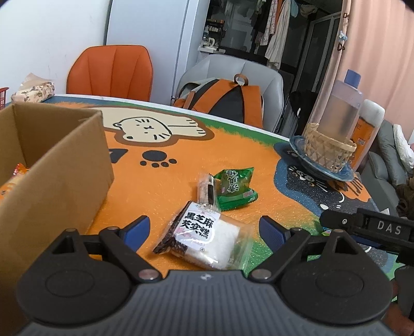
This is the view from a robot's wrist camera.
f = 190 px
How wide is the green snack packet near (234, 188) from the gripper's point of view (millimetres)? -> Roughly 38 millimetres.
Work out how far the cardboard box near (52, 165) is from the camera's viewpoint. (Unit: millimetres) -> Roughly 89 millimetres.
Which is further into the scene, the backpack near (225, 98) or the orange chair near (111, 72)? -> The orange chair.
